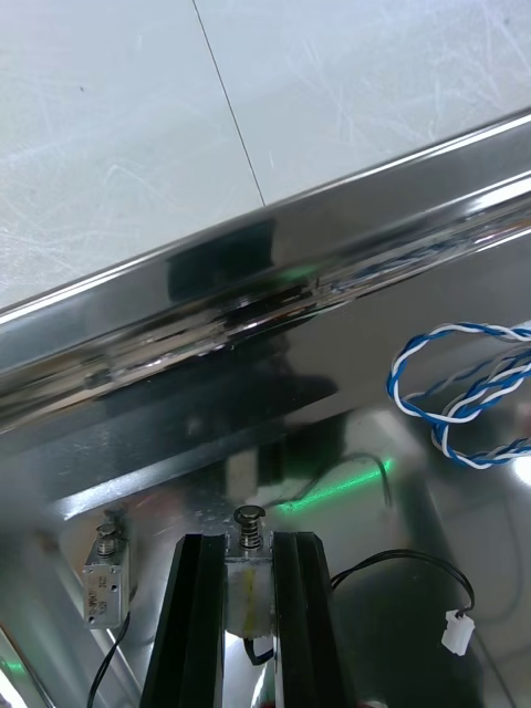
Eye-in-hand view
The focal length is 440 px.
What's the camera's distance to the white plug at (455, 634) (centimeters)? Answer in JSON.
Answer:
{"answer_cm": 14.1}
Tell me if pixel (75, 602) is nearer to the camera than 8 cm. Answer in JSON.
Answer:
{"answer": false}
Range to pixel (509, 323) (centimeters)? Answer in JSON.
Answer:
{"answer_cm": 12.0}
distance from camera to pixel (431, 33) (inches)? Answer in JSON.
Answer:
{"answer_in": 4.1}
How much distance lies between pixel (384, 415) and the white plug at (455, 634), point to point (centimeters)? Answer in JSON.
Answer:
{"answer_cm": 8.3}
